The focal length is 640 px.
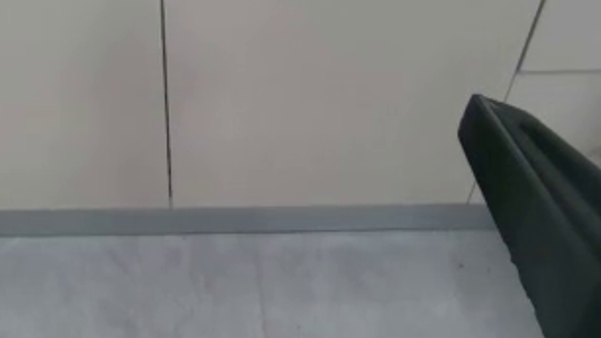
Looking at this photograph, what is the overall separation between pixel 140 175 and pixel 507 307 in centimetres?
57.6

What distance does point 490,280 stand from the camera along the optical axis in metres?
1.043

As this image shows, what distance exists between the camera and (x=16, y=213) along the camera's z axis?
0.921 meters

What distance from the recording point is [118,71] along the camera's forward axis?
72.9 cm

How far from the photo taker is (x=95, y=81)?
731 millimetres

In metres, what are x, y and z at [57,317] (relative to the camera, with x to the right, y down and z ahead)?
(-0.351, 0.217, 0.887)

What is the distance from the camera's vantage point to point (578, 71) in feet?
2.779

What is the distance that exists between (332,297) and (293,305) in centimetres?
6.2

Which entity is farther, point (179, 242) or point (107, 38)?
point (179, 242)

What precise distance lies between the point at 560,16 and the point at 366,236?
0.443 m

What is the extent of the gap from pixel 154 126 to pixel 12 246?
355 millimetres

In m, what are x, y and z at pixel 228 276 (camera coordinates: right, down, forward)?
(-0.112, 0.164, 0.980)

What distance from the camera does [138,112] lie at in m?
0.776

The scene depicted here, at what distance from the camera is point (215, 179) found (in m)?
0.881

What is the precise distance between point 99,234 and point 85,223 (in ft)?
0.109

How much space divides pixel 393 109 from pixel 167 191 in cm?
32.2

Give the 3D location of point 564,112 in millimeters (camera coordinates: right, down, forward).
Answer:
(334, -73, 893)

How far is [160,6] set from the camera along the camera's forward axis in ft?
2.231

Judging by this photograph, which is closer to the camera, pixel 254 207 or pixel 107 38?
pixel 107 38

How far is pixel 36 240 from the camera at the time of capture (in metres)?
0.964
